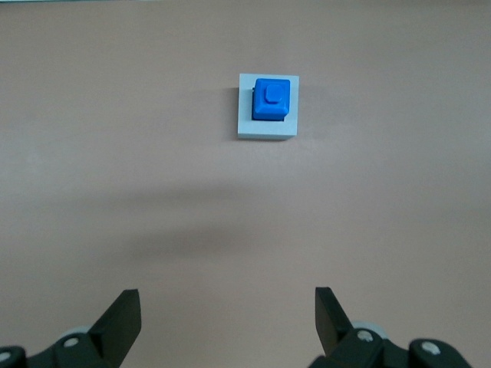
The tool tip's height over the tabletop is 0.370 m.
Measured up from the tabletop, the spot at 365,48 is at 0.000 m.
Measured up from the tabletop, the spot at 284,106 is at 0.124 m.
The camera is 0.522 m above the tabletop.
